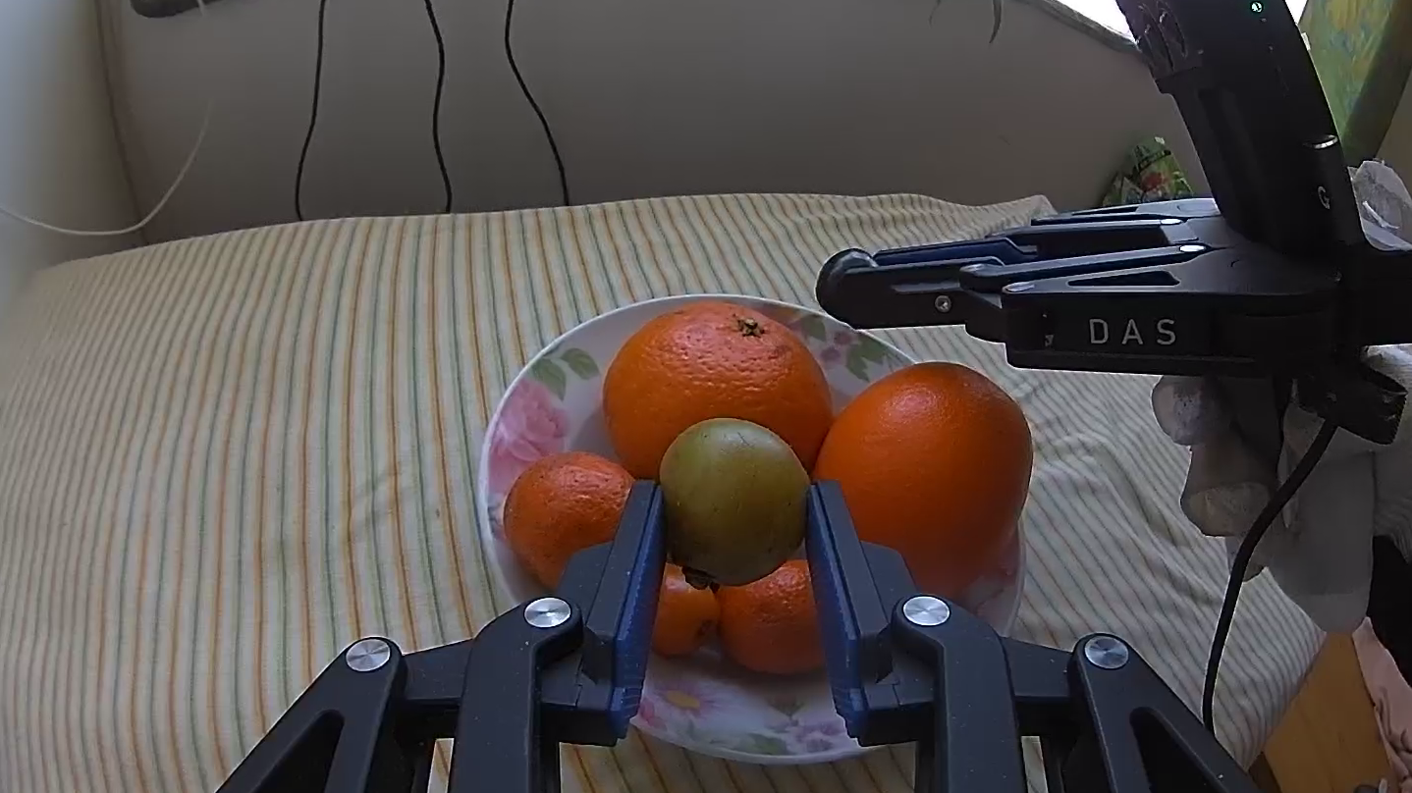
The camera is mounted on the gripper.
Would the greenish fruit at column 734, row 489 make it through a 60mm-wide passage?
yes

Checking: how far is the floral plate at column 701, row 702 from the striped cloth at column 221, row 445?
about 201mm

Which is closer to the camera if you compare the striped cloth at column 221, row 445 and the floral plate at column 701, row 702?
the floral plate

